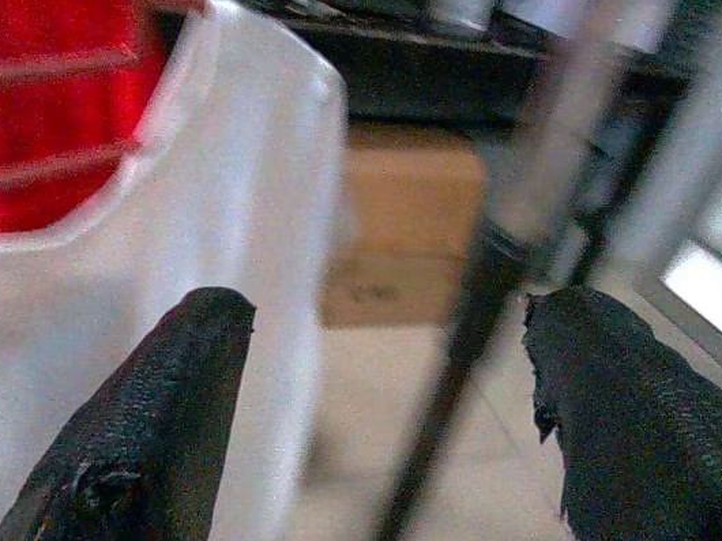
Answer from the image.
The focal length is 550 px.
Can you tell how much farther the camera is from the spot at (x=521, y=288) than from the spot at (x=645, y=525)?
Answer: I'd say 163mm.
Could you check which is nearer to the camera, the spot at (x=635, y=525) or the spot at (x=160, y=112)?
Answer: That would be the spot at (x=635, y=525).
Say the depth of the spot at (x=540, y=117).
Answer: 199mm from the camera.
